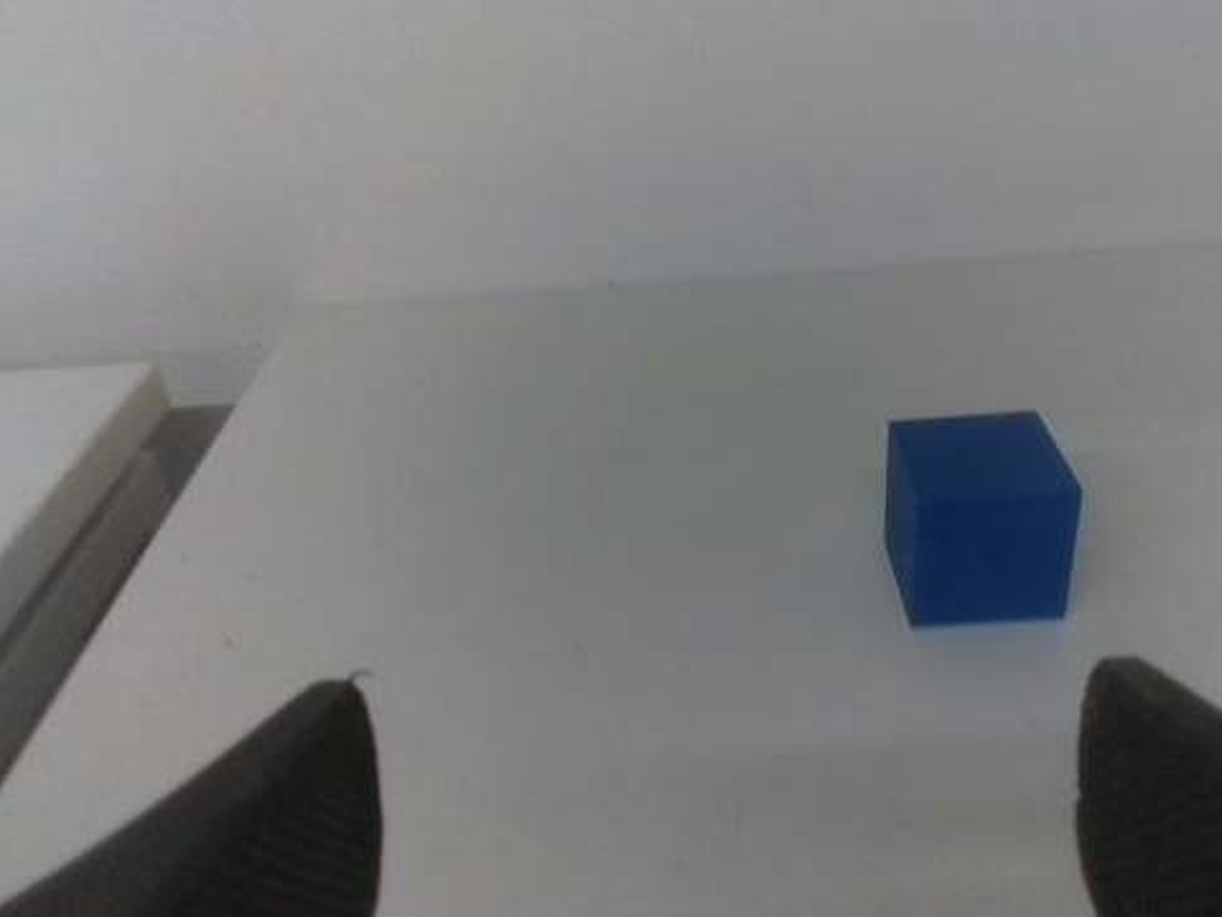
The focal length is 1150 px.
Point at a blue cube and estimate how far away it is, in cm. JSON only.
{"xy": [978, 518], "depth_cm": 35.0}
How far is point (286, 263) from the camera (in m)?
0.608
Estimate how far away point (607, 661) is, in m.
0.368
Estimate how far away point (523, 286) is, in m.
0.619
